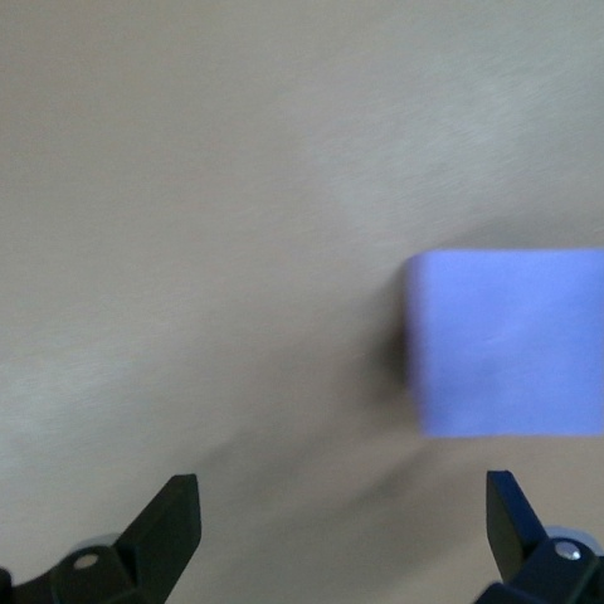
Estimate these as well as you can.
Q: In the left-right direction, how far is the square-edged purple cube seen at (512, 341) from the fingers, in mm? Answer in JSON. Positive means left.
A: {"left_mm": -52}
